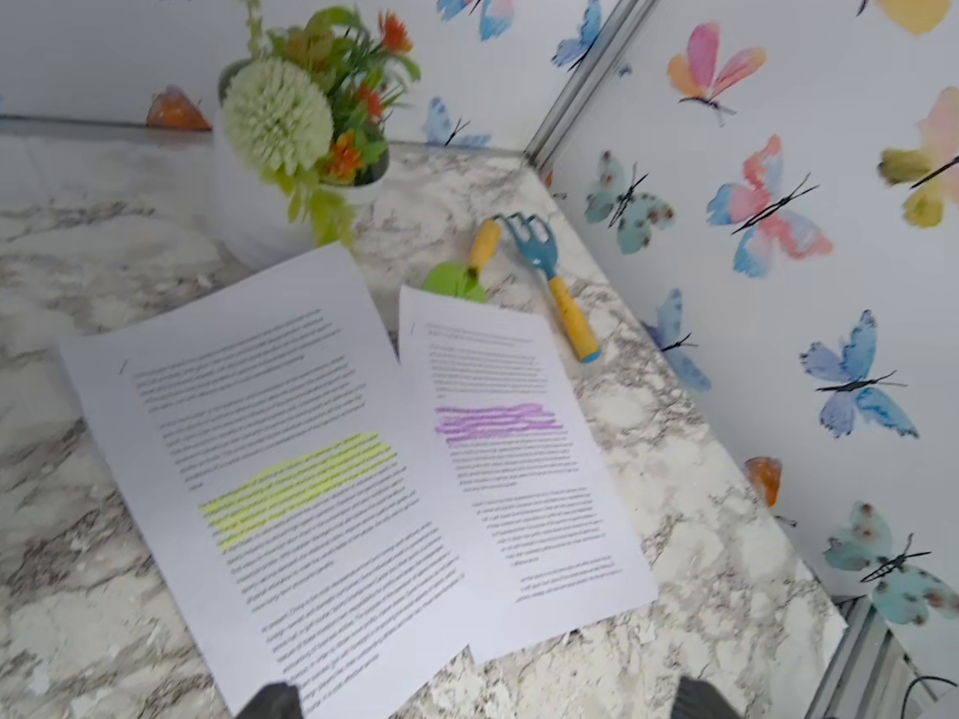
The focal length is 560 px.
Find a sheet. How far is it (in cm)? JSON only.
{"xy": [481, 363], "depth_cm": 54.8}
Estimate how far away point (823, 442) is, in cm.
69.5
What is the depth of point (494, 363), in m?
0.559
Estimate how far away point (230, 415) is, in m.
0.392
